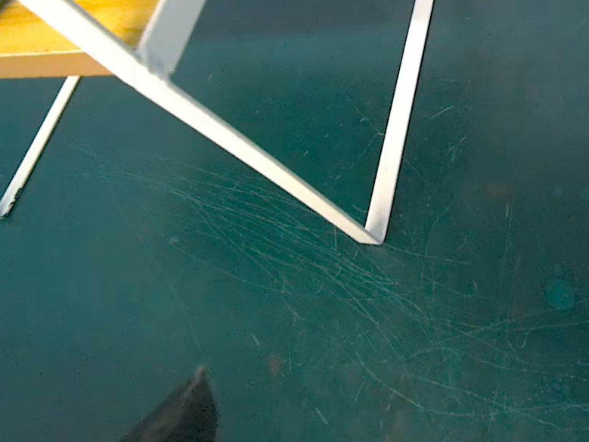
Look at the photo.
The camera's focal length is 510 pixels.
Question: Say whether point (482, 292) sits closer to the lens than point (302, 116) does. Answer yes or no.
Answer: Yes

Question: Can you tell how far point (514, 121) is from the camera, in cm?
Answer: The camera is 25.1 cm from point (514, 121).

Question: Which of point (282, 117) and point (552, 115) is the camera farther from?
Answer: Point (282, 117) is deeper.

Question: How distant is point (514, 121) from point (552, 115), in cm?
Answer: Straight line: 2.0 cm.

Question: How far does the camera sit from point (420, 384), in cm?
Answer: Its depth is about 23.6 cm.

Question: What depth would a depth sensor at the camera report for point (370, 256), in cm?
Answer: 26.9 cm.

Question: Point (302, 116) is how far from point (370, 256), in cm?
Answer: About 10.4 cm, straight-line.

